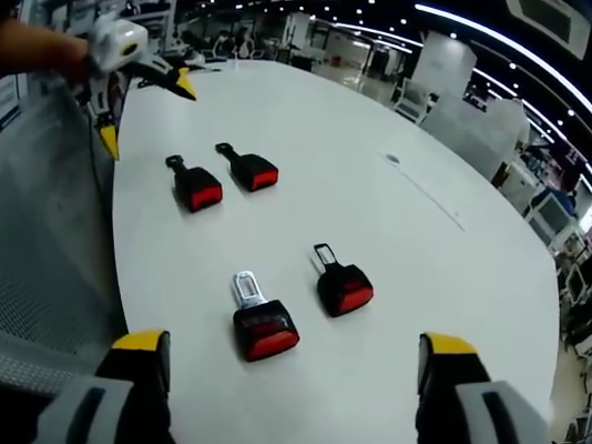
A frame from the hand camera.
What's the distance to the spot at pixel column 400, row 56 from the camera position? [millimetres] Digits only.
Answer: 3993
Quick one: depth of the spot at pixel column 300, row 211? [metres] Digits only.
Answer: 0.339
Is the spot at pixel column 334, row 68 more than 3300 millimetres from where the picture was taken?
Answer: Yes.
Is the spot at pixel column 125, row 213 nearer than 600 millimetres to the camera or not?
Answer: Yes.
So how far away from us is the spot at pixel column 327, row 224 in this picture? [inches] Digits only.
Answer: 13.0
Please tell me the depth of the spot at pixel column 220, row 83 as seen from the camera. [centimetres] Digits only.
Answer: 80.9
